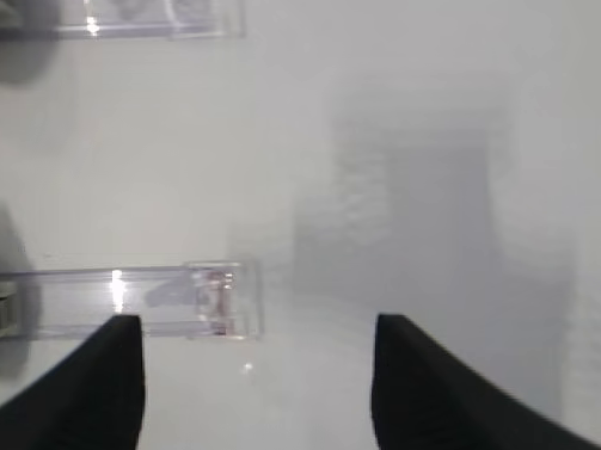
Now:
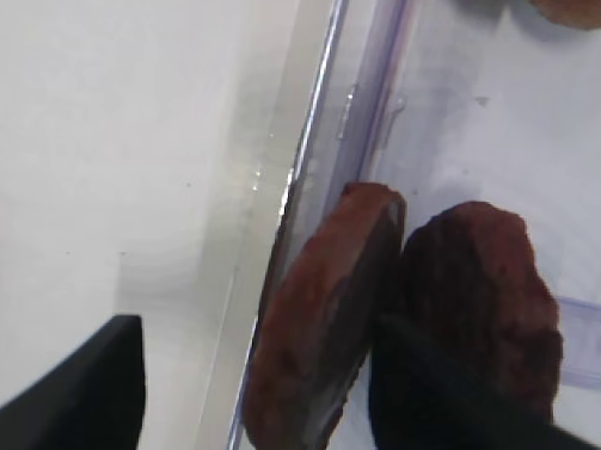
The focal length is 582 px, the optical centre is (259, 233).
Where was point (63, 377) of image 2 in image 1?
on the gripper
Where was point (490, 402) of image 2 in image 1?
on the gripper
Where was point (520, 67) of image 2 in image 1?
[2, 109]
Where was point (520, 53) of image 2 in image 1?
out of view
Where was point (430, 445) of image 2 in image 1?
on the gripper
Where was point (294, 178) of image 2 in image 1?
out of view
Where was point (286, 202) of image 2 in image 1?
out of view
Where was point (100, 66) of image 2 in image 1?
out of view
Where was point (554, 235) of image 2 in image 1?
[75, 224]
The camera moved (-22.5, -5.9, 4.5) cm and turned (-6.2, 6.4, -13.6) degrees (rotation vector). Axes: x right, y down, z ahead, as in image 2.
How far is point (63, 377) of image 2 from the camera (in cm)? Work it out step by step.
Match in image 1: it moves with the camera, so can't triangulate
Estimated depth ~ 9.1 cm
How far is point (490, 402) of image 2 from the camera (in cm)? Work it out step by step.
Match in image 1: it moves with the camera, so can't triangulate
Estimated depth ~ 8.4 cm
